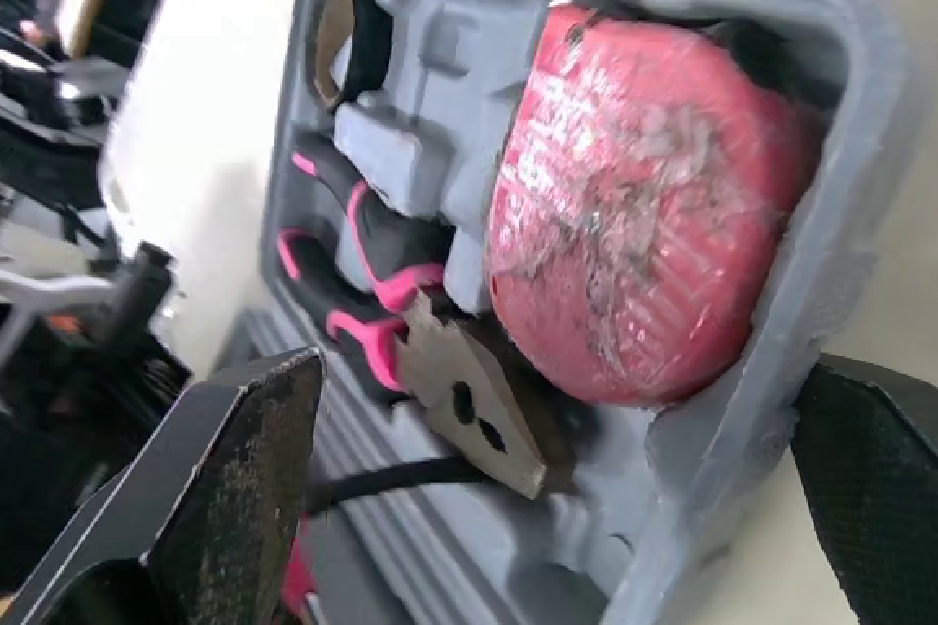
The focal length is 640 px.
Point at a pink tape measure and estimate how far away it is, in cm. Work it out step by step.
Position in the image: (644, 217)
Opposite edges: (584, 399), (699, 34)
Apparent span = sqrt((699 - 584)^2 + (399 - 34)^2) = 383 px
True span: about 5.5 cm
Depth = focal length * true span / apparent span = 640 * 5.5 / 383 = 9.2 cm
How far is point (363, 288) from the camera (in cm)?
18.3
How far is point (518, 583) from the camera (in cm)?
12.7
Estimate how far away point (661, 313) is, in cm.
8.5
